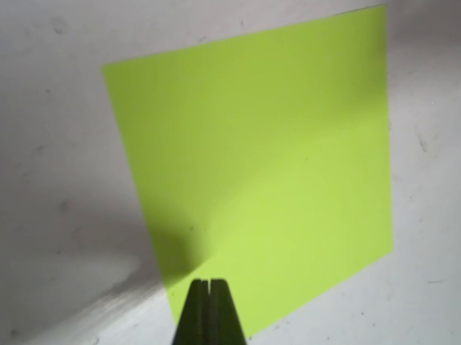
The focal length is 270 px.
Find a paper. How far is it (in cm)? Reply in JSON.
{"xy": [252, 118], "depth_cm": 10.1}
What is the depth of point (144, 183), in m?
0.092
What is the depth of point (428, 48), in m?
0.128
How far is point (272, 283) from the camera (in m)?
0.121
